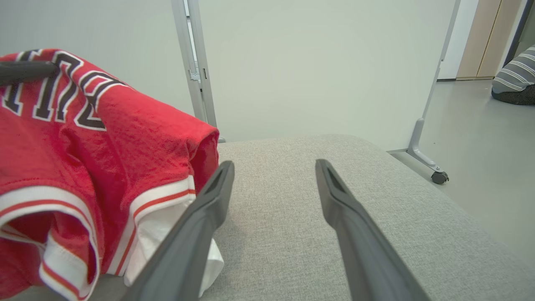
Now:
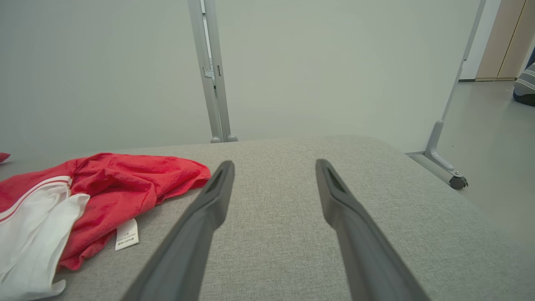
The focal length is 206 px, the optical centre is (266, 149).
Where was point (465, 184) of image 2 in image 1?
[446, 178]
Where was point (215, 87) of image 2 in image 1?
[201, 90]
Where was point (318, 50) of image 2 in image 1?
[301, 53]
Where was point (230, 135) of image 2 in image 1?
[219, 137]
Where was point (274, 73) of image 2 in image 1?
[259, 75]
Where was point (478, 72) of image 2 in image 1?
[459, 72]
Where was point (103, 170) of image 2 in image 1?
moved
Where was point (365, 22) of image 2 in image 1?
[346, 26]
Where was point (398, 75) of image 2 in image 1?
[379, 76]
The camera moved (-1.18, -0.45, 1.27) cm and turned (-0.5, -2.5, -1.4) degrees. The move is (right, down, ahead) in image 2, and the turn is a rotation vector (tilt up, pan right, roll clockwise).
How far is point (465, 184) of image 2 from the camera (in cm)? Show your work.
Match in image 1: (446, 178)
Lens distortion: too large to triangulate
Depth ≈ 84.9 cm
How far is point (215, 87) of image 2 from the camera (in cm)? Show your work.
Match in image 1: (201, 90)
Lens distortion: small
Corrected for the turn = (201, 90) rotated by (0.5, 2.5, 1.4) degrees = (212, 87)
Shift in x = 212 − 215 = -3 px, too small to triangulate
Depth ≈ 68.2 cm
